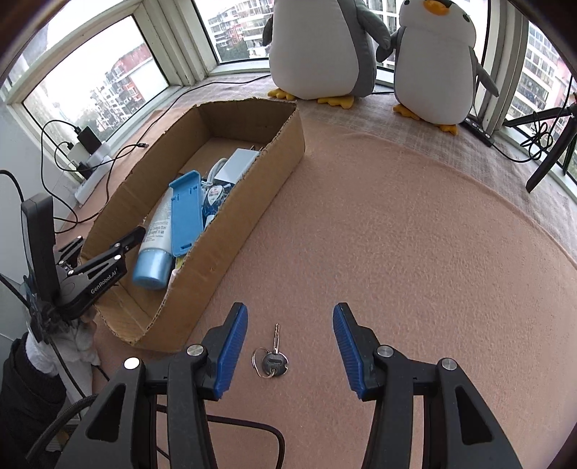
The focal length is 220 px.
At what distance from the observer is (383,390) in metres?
0.058

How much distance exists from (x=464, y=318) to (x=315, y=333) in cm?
13.2

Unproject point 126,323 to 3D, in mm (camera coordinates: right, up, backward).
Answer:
(-143, -63, -149)

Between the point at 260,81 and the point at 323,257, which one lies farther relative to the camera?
the point at 260,81

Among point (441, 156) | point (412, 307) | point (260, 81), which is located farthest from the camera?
point (260, 81)

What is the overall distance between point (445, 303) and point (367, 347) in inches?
4.89

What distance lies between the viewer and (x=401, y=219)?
0.619ft

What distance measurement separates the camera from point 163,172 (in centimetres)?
24.7

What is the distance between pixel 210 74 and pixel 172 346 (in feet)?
2.167

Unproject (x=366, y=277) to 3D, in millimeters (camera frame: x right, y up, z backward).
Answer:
(63, -21, -174)

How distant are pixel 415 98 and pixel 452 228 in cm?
19.4

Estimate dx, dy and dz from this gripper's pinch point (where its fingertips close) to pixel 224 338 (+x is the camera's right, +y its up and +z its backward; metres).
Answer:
(-0.028, 0.000, 0.045)

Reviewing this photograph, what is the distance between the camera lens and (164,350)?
0.491ft

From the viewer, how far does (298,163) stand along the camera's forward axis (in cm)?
23.6

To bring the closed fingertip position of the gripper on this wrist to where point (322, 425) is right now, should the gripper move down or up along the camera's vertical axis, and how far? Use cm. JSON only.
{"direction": "down", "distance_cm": 9.7}

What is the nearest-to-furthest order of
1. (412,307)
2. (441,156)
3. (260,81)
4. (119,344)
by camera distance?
(412,307) → (119,344) → (441,156) → (260,81)

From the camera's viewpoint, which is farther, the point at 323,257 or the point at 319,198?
the point at 319,198

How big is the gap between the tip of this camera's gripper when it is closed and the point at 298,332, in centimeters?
4.6

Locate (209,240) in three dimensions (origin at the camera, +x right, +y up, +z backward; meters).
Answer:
(-0.056, 0.008, -0.148)

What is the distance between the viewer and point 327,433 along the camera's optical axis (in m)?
0.127

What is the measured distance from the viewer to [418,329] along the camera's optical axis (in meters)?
0.148

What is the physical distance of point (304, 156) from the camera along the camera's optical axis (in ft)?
0.791

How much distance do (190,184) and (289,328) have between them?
6.24 inches

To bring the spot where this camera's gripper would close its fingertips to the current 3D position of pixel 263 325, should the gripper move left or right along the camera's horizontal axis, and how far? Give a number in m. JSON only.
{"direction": "left", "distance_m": 0.022}

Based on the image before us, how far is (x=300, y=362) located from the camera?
0.511ft

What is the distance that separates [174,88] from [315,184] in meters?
0.582

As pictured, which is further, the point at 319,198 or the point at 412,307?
the point at 319,198
